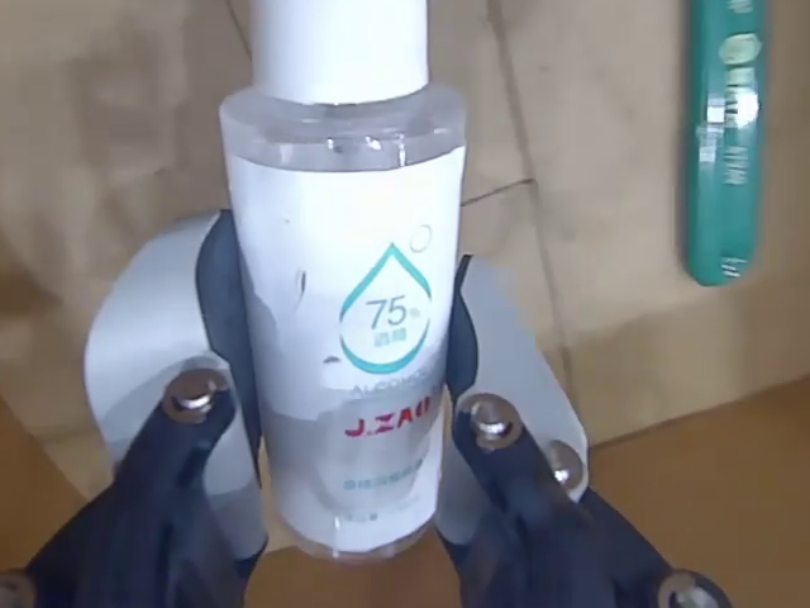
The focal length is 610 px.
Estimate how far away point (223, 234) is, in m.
0.116
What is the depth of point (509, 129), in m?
0.166
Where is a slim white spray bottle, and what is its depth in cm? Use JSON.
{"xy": [342, 143], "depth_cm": 8.7}
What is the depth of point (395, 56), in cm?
8.7
